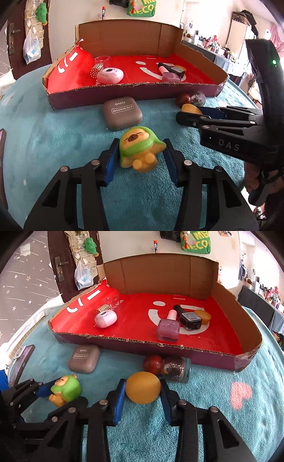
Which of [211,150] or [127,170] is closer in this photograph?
[127,170]

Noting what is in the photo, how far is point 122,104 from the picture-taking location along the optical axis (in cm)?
14.8

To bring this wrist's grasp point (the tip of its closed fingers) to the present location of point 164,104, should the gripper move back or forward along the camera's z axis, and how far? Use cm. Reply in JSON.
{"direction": "forward", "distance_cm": 5.5}

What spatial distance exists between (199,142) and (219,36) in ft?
7.98

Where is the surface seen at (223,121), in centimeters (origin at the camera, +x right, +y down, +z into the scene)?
(8.4, 0.8, 8.8)

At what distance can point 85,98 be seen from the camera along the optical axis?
14.6 cm

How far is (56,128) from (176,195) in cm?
17.4

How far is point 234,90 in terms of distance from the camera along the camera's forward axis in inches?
11.96

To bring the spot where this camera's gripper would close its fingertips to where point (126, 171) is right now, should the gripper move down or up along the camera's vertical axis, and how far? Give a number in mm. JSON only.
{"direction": "down", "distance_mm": 25}

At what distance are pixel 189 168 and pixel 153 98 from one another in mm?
136

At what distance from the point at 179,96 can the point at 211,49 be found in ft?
6.08

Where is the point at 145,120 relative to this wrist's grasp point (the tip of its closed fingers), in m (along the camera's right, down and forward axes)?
(0.006, -0.025, 0.025)

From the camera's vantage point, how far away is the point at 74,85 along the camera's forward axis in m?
0.18

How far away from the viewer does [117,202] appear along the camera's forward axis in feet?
0.25

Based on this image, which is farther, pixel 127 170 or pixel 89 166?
pixel 127 170

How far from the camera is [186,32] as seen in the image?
4.025 ft

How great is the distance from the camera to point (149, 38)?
1.051 feet

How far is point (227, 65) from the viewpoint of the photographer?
1.04m

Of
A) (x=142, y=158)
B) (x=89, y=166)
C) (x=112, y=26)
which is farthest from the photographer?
(x=112, y=26)

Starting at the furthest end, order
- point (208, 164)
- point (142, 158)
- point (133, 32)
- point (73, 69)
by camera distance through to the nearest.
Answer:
point (133, 32), point (73, 69), point (208, 164), point (142, 158)

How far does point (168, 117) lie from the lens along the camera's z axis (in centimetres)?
16.5

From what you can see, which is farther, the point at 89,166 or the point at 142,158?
the point at 142,158

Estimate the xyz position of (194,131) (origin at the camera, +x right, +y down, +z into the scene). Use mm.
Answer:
(80, 27, 150)

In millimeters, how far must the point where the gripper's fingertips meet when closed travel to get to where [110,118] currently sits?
48

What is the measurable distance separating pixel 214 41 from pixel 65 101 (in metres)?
2.15

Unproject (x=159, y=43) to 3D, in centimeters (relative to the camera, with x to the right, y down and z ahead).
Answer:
(6.9, -25.7, 34.2)

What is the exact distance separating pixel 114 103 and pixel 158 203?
5.30 inches
